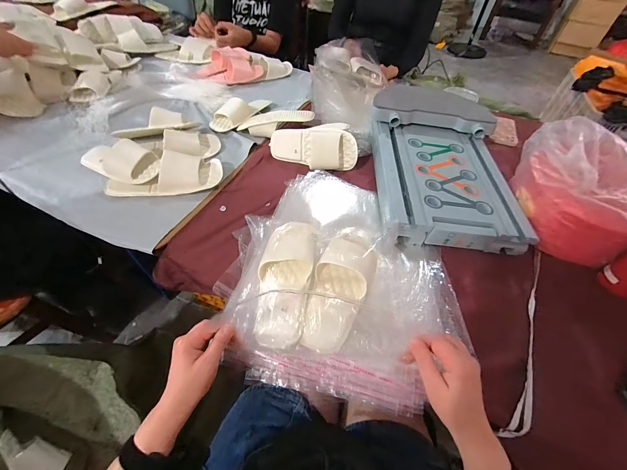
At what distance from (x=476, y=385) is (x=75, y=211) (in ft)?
2.881

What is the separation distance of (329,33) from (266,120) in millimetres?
862

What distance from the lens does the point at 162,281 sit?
0.651 meters

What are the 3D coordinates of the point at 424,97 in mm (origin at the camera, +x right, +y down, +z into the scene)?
(305, -381, 759)

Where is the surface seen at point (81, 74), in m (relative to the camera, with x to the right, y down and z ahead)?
(-0.806, -0.556, 0.955)

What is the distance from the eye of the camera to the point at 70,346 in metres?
0.738

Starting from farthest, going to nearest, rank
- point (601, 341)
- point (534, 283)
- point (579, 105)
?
point (579, 105), point (534, 283), point (601, 341)

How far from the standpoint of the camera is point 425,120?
77.7 cm

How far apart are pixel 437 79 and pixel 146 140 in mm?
1187

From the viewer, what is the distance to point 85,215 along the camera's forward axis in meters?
0.667

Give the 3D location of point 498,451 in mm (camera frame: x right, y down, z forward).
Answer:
(217, 254, 322)

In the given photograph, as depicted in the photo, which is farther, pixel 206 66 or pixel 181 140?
pixel 206 66

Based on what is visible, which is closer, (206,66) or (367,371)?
(367,371)

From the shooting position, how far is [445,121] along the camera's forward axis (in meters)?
0.768

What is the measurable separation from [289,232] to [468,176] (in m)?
0.465

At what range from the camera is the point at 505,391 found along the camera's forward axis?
425mm

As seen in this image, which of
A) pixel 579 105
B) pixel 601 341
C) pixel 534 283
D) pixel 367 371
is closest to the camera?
pixel 367 371

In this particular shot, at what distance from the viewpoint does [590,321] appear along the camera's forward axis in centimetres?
48.4

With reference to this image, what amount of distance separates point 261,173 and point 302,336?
0.478 m

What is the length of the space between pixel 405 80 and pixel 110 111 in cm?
109.4

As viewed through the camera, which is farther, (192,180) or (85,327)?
(85,327)

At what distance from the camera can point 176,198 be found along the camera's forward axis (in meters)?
0.688

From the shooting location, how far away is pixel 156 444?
0.329 metres
